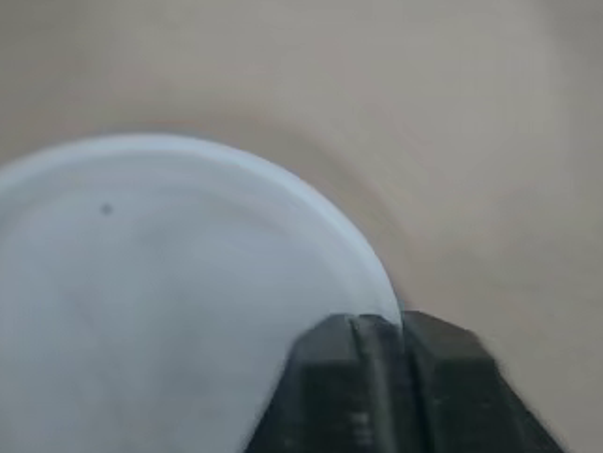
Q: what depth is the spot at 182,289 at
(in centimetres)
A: The depth is 9.5 centimetres.
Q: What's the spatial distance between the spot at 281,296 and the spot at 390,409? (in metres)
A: approx 0.033 metres
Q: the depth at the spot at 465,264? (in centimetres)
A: Maybe 9.7 centimetres.
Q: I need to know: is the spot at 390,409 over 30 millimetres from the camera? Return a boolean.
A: True
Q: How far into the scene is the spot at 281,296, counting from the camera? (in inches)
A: The spot at 281,296 sits about 3.7 inches away.
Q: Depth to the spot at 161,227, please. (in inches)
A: I'd estimate 3.7 inches.
